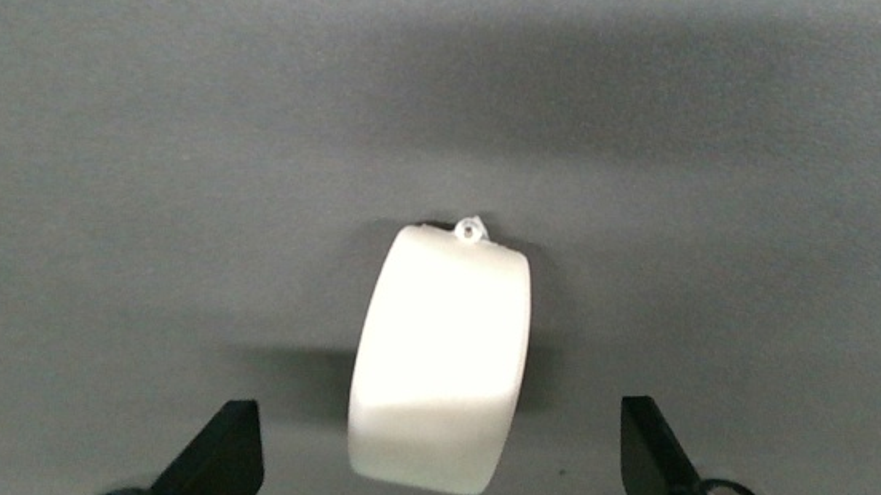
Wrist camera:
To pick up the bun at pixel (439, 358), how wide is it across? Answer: 3.7 cm
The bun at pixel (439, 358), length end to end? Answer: 6.5 cm
